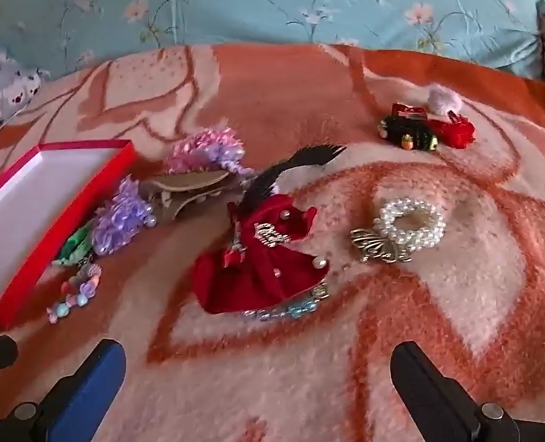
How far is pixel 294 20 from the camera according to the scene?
76.0 centimetres

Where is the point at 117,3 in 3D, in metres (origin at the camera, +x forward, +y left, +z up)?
(0.683, 0.417, 0.623)

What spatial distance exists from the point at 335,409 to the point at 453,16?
105.1 centimetres

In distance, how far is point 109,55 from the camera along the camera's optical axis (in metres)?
0.779

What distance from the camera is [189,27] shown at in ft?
2.479

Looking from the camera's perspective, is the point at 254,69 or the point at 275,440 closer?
the point at 275,440

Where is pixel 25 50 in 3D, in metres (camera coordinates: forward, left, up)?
(0.708, 0.774, 0.578)

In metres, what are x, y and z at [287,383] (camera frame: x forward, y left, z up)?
(0.176, -0.010, -0.097)

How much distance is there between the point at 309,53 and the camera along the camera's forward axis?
641mm

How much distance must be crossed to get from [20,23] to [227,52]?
0.728m

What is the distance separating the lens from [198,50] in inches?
26.48

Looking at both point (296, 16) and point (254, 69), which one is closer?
point (254, 69)

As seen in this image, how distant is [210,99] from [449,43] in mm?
770

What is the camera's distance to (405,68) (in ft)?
2.018

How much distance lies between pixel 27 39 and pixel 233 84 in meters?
0.783

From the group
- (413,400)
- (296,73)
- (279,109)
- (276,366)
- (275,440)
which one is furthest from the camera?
(296,73)

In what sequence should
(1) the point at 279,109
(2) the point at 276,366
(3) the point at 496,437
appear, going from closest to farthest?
1. (3) the point at 496,437
2. (2) the point at 276,366
3. (1) the point at 279,109

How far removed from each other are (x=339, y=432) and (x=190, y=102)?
529 millimetres

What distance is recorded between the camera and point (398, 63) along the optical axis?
2.057 feet

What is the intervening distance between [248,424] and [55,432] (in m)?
0.131

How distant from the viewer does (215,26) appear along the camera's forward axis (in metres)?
0.759

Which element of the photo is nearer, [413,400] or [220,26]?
[413,400]

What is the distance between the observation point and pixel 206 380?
18.0 centimetres
